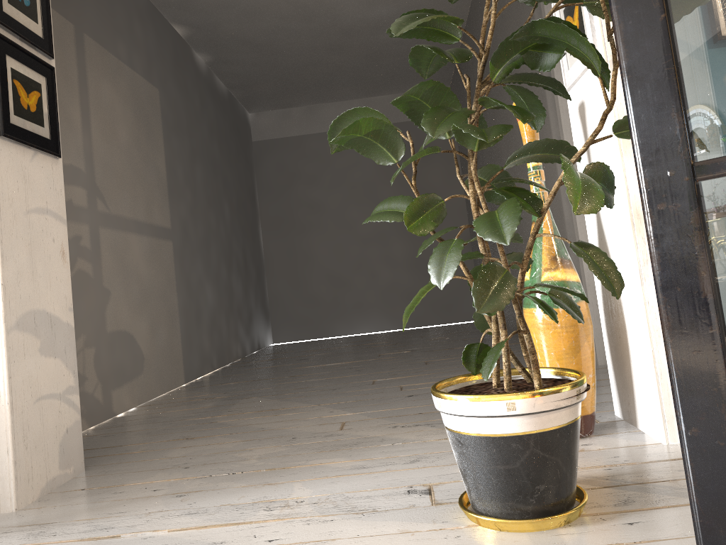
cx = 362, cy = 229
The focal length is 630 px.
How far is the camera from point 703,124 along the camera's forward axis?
0.92 meters

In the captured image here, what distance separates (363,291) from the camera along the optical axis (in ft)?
26.0

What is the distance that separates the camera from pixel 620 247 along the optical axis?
1.98 m

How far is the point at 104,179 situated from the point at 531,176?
2697 mm

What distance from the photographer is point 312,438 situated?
2415 millimetres

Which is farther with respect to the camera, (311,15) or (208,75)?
(208,75)

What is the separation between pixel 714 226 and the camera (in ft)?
3.00

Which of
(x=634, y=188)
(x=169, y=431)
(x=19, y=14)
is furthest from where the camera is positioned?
(x=169, y=431)

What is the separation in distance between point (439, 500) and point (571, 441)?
0.40 m

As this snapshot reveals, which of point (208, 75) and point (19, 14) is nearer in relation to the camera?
point (19, 14)

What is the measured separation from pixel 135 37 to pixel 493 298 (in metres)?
4.03

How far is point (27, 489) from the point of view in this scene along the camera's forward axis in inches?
77.8

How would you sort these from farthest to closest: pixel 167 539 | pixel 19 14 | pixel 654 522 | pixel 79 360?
pixel 79 360
pixel 19 14
pixel 167 539
pixel 654 522

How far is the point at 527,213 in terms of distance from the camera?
442 cm

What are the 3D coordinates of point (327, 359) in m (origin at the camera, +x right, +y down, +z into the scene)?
(-0.30, 1.09, 5.29)

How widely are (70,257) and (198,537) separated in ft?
7.09

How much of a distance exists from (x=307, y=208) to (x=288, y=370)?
138 inches

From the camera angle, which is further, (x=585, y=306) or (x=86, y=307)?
(x=86, y=307)

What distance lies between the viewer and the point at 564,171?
45.7 inches

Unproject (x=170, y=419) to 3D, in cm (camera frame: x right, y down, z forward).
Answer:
(-99, 98, 323)

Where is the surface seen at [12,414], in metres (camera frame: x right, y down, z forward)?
(-1.09, 0.57, 1.95)

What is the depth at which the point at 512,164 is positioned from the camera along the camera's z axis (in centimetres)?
153

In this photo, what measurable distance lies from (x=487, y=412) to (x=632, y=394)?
37.5 inches
